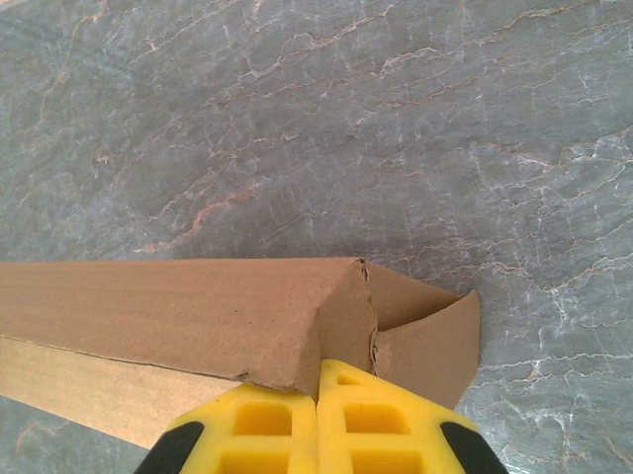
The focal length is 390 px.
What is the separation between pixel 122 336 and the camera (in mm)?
105

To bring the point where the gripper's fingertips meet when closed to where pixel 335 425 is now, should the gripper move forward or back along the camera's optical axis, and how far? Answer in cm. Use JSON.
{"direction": "back", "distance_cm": 3.1}

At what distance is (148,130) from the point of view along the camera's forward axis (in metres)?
0.399

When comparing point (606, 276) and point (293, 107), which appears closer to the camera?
point (606, 276)

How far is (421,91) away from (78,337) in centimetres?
23.7

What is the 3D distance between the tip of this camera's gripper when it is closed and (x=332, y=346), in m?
0.008

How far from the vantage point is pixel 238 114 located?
33.8 cm

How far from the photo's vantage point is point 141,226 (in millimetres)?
408

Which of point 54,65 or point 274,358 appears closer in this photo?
point 274,358

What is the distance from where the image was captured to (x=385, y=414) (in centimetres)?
7.1

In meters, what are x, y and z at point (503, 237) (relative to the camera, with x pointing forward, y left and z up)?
(0.235, -0.112, -0.002)

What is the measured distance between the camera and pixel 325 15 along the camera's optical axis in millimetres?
293

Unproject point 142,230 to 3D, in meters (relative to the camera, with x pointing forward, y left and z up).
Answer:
(0.407, 0.188, 0.003)

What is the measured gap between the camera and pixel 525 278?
0.229 meters

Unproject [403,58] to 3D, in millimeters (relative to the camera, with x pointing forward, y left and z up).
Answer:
(264, -57, 120)

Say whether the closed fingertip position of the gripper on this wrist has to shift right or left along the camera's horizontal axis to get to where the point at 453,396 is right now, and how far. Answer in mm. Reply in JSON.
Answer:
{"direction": "right", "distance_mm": 63}

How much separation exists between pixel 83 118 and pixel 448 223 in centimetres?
44.3

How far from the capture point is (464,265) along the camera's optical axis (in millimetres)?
247

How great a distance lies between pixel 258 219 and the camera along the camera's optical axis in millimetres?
329

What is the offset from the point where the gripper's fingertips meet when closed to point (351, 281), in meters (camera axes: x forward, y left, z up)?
(0.013, -0.008, 0.022)

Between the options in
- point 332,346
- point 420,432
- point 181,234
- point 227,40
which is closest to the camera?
point 420,432

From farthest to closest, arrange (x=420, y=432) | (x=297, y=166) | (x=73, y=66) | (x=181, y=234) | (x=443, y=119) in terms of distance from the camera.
(x=73, y=66), (x=181, y=234), (x=297, y=166), (x=443, y=119), (x=420, y=432)

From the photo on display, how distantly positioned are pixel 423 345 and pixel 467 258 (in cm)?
11.6

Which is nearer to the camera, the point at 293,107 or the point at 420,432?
the point at 420,432

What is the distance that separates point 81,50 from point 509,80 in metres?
0.479

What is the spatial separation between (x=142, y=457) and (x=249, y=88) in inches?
15.77

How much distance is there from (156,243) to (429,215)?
0.279m
